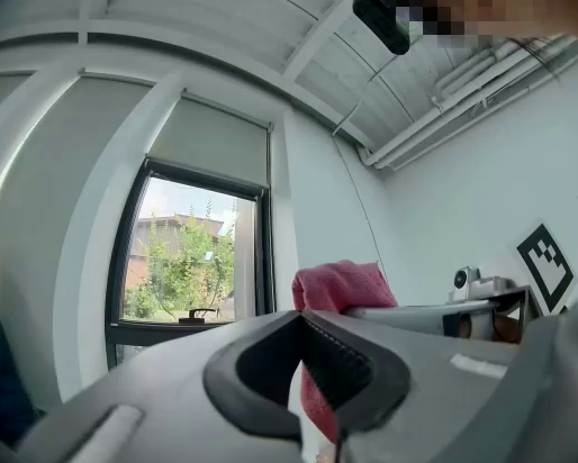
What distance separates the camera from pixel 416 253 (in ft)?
4.853

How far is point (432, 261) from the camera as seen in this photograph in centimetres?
133.9

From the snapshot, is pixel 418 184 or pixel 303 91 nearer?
pixel 303 91

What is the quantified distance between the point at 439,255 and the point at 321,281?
1.849 m

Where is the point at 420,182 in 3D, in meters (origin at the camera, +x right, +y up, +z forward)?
(1.450, 0.535, 1.544)

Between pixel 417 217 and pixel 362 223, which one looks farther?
pixel 417 217

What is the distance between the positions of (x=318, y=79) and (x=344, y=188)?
3.384 ft

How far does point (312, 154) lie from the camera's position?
1167 millimetres

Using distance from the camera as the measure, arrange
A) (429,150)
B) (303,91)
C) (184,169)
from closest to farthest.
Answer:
1. (184,169)
2. (303,91)
3. (429,150)

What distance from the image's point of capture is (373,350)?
5.6cm

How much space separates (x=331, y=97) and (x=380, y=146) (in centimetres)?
88.5

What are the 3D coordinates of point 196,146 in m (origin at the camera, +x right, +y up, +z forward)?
(-0.556, 0.499, 0.877)

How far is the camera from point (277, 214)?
966 millimetres

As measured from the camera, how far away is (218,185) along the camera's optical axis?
0.955 m

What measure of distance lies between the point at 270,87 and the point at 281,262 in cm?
143.5

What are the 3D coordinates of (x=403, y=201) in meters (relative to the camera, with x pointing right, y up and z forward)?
(1.295, 0.332, 1.681)

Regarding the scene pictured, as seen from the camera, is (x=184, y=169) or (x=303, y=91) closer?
(x=184, y=169)

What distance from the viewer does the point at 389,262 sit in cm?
125.7

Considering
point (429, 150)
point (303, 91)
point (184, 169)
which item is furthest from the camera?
point (429, 150)

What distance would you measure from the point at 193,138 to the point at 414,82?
6.754 ft

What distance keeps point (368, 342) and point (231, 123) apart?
1436 millimetres

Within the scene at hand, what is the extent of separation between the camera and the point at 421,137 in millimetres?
1318

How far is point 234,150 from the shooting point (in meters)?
1.038
